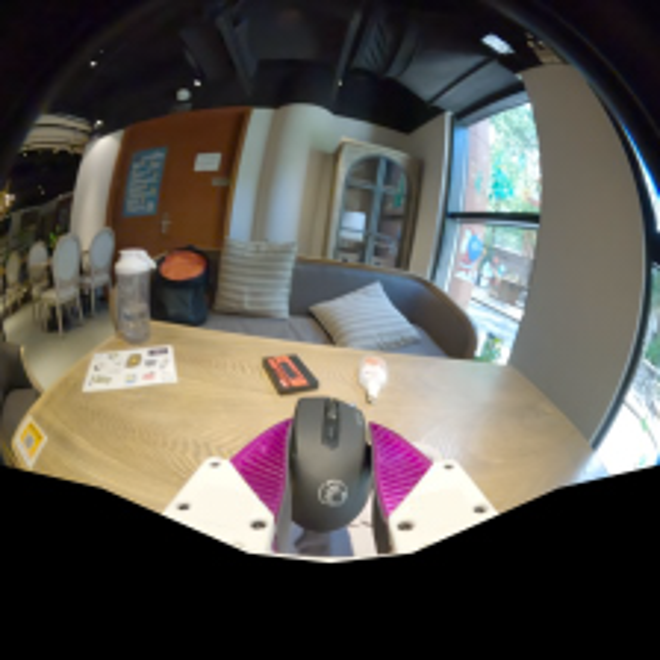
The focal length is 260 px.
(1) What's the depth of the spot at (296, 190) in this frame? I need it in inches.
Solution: About 95.4 inches.
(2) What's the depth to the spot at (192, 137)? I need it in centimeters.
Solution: About 200.7 centimeters.
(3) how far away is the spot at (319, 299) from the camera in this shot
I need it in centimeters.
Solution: About 151.6 centimeters.
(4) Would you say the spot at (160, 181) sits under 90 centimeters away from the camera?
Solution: No.
